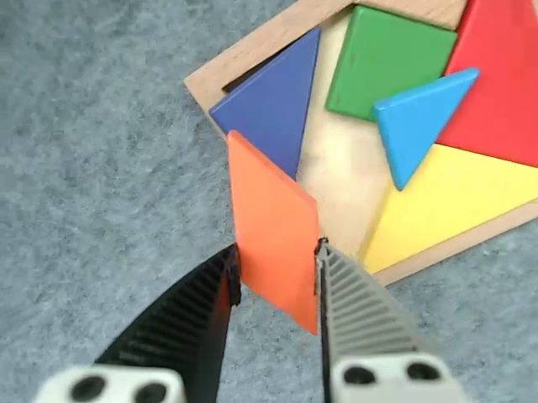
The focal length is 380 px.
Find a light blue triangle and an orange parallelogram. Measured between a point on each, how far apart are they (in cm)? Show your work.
Light blue triangle: pixel (416, 117), depth ≈ 12.9 cm
Orange parallelogram: pixel (270, 210), depth ≈ 12.7 cm
Difference in the image plane ≈ 5.9 cm
Depth difference = 12.9 − 12.7 = 0.2 cm
Total distance = √(difference in the image plane² + depth difference²) = √(5.9² + 0.2²) = 5.9 cm
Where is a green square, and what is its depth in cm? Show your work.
Position in the image: (387, 63)
Edges: (339, 56), (430, 82)
Size in pixels = √((430 − 339)² + (82 − 56)²) = 95 px
True size ≈ 3.3 cm
Distance = focal length × true size / size in pixels = 380 × 3.3 / 95 = 13.2 cm
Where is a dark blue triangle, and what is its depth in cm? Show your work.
Position in the image: (273, 108)
Edges: (231, 90), (308, 104)
Size in pixels = √((308 − 231)² + (104 − 90)²) = 78 px
True size ≈ 2.7 cm
Distance = focal length × true size / size in pixels = 380 × 2.7 / 78 = 13.2 cm
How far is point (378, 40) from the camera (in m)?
0.13
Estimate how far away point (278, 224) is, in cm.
12.9
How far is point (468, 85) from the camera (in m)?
0.12
